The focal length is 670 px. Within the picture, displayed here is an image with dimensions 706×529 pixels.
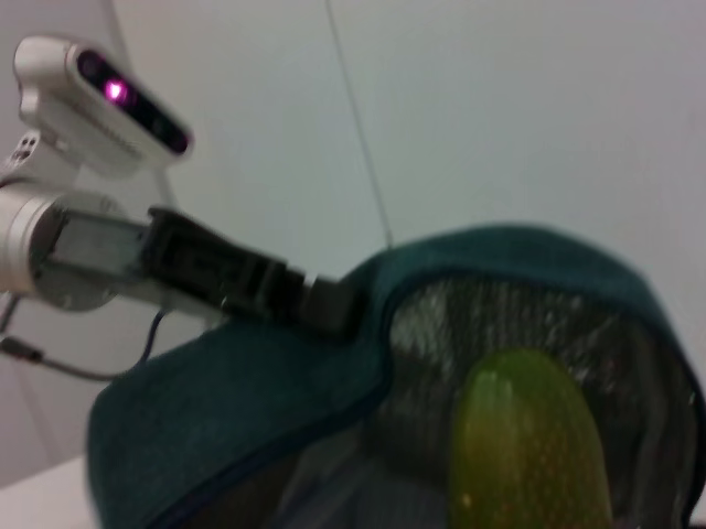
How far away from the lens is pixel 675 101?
1.174ft

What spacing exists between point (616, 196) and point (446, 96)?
158mm

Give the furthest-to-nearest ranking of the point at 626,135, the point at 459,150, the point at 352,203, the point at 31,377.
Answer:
1. the point at 31,377
2. the point at 352,203
3. the point at 459,150
4. the point at 626,135

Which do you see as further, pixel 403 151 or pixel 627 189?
pixel 403 151

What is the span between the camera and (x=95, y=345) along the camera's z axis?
1.296 m

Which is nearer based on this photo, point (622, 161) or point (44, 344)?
point (622, 161)

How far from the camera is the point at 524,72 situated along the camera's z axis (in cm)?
43.5

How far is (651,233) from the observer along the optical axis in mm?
398

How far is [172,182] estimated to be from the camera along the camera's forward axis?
3.936 feet

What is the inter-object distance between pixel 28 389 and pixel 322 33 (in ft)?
3.161

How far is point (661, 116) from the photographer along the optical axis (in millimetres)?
367

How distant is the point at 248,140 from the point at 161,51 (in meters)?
0.280

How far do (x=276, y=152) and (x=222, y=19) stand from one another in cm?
16.7

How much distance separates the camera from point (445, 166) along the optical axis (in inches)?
21.06

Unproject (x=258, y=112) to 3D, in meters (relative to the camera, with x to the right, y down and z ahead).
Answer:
(-0.121, -0.182, 0.791)

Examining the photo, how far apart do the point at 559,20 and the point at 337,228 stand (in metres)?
0.373

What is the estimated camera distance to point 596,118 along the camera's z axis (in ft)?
1.319

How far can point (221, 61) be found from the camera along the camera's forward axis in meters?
0.834

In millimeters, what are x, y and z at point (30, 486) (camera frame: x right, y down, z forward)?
(-340, 227, 693)

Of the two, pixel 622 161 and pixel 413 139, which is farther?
pixel 413 139

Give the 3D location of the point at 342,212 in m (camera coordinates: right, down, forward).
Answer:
(-0.019, -0.058, 0.705)

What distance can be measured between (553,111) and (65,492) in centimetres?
55.8

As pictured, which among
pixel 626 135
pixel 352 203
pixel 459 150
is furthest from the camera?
pixel 352 203
